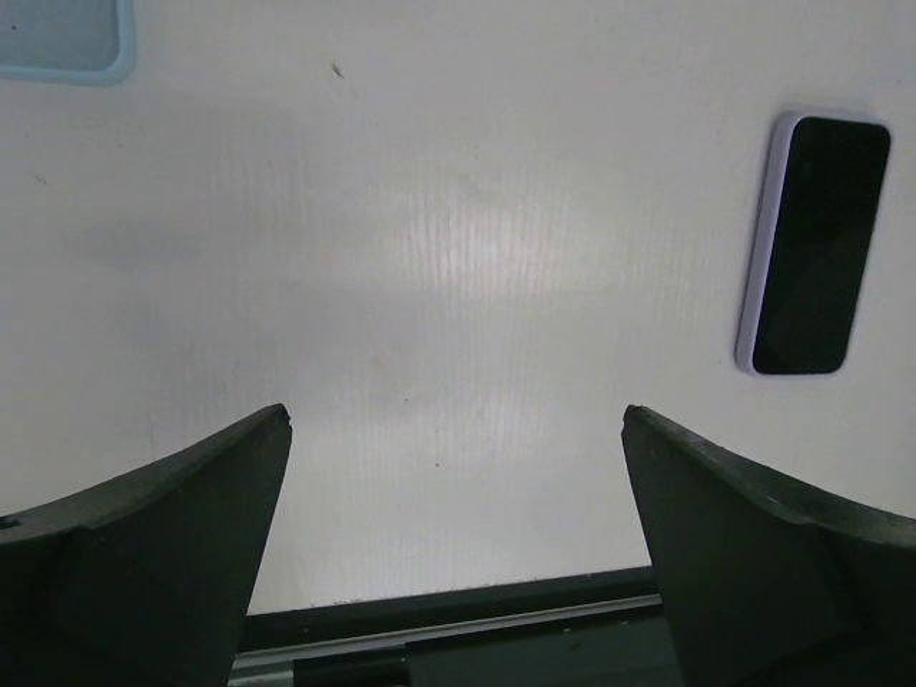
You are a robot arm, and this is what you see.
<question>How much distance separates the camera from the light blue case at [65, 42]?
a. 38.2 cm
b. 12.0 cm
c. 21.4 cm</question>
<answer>c</answer>
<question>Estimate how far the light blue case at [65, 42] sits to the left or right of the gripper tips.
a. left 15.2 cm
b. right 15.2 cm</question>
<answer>a</answer>
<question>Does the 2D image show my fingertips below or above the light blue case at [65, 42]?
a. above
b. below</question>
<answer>b</answer>
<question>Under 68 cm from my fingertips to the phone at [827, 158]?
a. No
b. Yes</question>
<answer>b</answer>
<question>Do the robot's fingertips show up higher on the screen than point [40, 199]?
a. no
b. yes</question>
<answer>a</answer>
